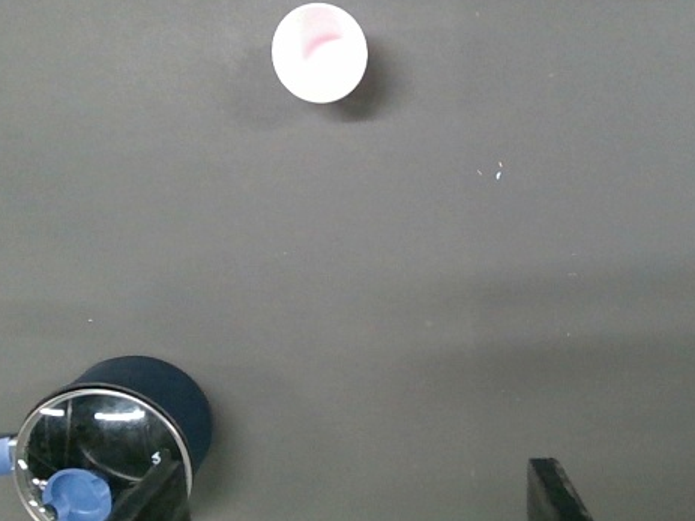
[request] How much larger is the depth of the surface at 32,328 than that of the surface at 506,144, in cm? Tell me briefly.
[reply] Looks like 8.5 centimeters.
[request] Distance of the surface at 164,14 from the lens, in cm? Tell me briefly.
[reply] Maybe 55.9 centimeters.
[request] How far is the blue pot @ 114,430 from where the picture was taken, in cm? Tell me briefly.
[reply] The depth is 57.0 centimeters.
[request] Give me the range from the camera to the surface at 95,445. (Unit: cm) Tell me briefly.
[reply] It's about 57.4 centimeters away.
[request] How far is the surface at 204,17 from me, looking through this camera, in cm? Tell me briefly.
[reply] Its depth is about 55.6 centimeters.
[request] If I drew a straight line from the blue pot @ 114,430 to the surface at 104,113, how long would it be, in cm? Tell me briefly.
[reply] About 30.5 centimeters, straight-line.
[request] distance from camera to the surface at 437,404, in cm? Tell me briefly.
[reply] Around 62.2 centimeters.
